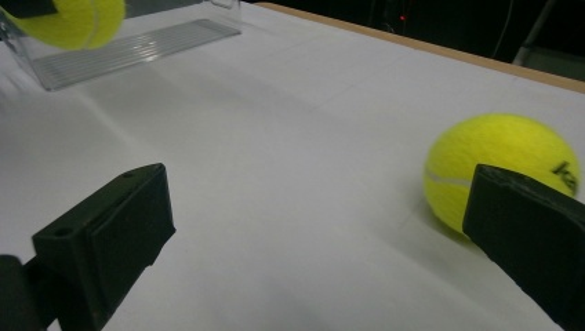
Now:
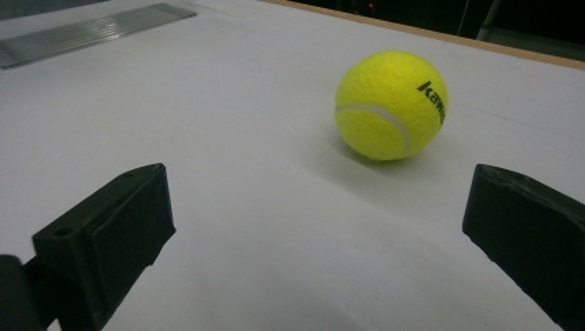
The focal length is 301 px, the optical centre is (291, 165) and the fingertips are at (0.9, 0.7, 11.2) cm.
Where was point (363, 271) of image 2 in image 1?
out of view
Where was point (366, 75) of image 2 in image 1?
[480, 146]
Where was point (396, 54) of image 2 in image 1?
[519, 123]
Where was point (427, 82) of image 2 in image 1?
[562, 162]
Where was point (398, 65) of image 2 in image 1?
[525, 139]
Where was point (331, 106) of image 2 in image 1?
[414, 164]
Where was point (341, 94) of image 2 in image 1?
[440, 162]
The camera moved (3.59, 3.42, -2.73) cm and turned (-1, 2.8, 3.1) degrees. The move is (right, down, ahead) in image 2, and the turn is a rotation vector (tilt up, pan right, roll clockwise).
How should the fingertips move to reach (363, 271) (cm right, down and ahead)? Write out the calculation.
Same point in image 1: out of view, so can't triangulate
Depth by eye ~ 14.0 cm
Right of the camera = (x - centre x) * depth / focal length = (363 - 291) * 14.0 / 301 = 3.3 cm
Down from the camera = (y - centre y) * depth / focal length = (271 - 165) * 14.0 / 301 = 4.9 cm
Offset = (right, down, depth) - fingertips = (3.3, 4.9, 14.0) - (0.9, 0.7, 11.2) = (2.4, 4.2, 2.8) cm
Between the fingers? no
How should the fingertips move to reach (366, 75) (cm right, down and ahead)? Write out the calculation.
Same point in image 1: (480, 146)
Lens distortion: small
Without the rotation = (480, 146) rotated by (1, -2.8, -3.1) degrees = (459, 132)
Disparity in x = 459 - 366 = 93 px
Pixels from centre = 459 - 291 = 168 px
Depth = (focal length * move right - pixels from centre * move ahead) / disparity = (301 * 3.59 - 168 * (-2.73)) / 93 = (1080.59 - (-458.64)) / 93 = 1539.23 / 93 = 16.6 cm
Right of the camera = (x - centre x) * depth / focal length = (366 - 291) * 16.6 / 301 = 4.1 cm
Down from the camera = (y - centre y) * depth / focal length = (75 - 165) * 16.6 / 301 = -5.0 cm
Offset = (right, down, depth) - fingertips = (4.1, -5.0, 16.6) - (0.9, 0.7, 11.2) = (3.2, -5.7, 5.4) cm
Between the fingers? no
